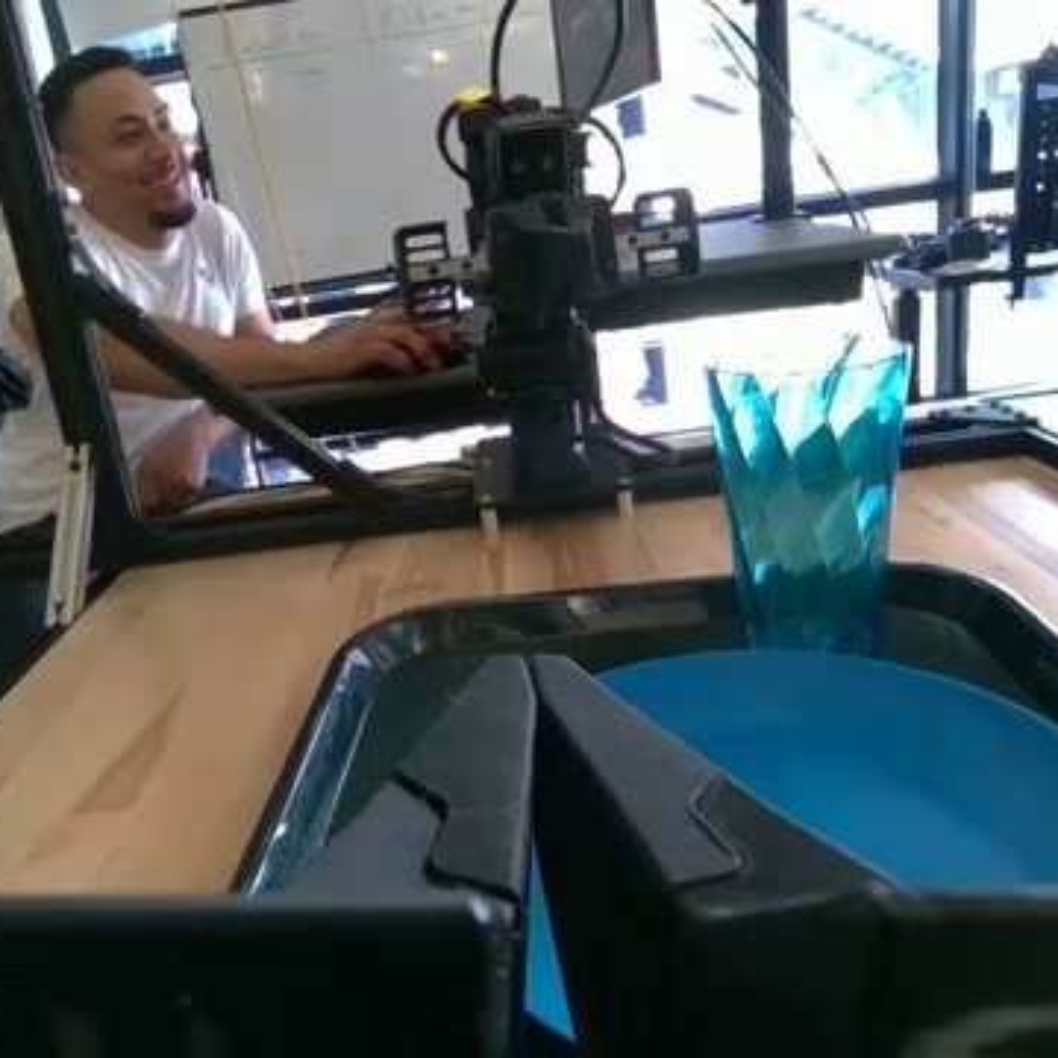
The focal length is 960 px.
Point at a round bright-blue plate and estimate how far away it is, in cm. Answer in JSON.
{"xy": [906, 762], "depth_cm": 38.5}
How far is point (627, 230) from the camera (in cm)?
60.6
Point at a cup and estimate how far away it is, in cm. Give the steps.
Location: (809, 409)
Opposite edges: (724, 495), (891, 495)
Span in pixels = 891 − 724 = 167 px
Actual span ≈ 7.7 cm
Depth = focal length × actual span / span in pixels = 960 × 7.7 / 167 = 44.3 cm
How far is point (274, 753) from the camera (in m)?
0.48
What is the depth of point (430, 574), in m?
0.68
